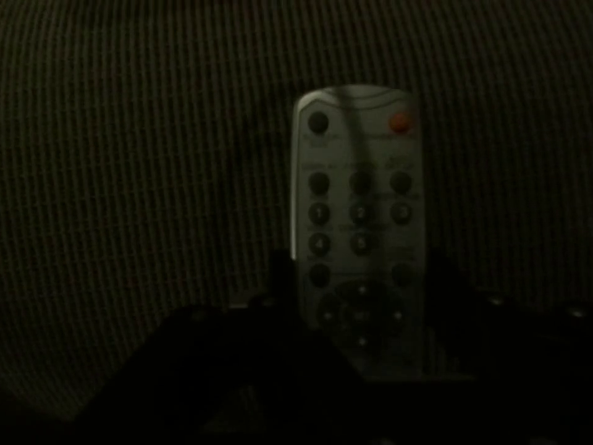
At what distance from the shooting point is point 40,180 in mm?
215

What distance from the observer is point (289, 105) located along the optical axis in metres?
0.212

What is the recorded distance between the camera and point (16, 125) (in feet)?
0.715

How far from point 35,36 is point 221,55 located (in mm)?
101

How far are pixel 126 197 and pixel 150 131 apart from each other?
0.109 feet

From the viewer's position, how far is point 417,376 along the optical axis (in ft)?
0.515

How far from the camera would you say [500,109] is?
8.25 inches

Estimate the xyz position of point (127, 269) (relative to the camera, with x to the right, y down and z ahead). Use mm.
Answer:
(-81, 22, 214)

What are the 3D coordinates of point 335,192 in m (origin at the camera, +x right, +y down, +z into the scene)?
(0.014, -0.011, 0.163)

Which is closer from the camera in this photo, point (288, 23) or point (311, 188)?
point (311, 188)

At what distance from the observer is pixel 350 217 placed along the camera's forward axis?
161 mm

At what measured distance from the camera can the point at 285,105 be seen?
213 mm

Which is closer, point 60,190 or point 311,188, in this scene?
point 311,188

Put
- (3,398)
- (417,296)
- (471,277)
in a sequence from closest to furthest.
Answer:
(417,296)
(471,277)
(3,398)

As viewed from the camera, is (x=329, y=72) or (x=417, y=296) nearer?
(x=417, y=296)

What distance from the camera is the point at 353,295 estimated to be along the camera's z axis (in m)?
0.159

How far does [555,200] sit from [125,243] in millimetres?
198

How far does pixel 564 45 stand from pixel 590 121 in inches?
1.48

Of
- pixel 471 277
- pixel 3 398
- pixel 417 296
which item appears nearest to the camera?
pixel 417 296

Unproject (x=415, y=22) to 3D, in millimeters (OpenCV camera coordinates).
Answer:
(56, -95, 219)

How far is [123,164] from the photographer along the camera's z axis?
0.697 ft

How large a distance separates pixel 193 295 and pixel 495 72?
174 mm

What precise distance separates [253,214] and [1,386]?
0.169 meters
